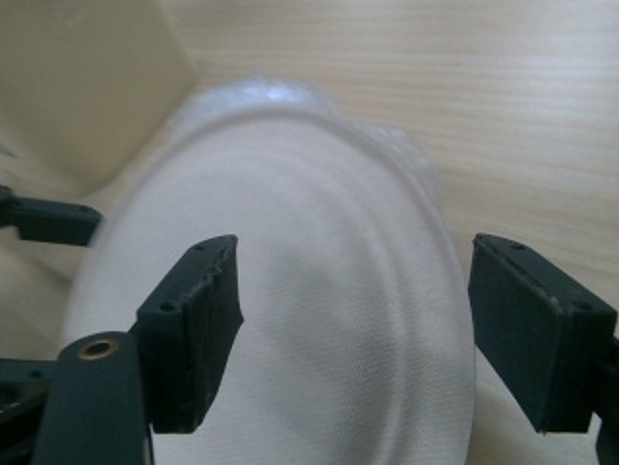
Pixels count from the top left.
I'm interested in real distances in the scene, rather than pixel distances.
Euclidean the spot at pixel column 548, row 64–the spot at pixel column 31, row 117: 29.0cm
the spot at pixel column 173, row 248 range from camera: 16.1cm
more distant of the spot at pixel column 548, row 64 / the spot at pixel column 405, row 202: the spot at pixel column 548, row 64
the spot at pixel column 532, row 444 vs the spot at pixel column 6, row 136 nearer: the spot at pixel column 532, row 444
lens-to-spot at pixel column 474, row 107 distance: 22.0cm
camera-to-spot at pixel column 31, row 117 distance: 24.5cm
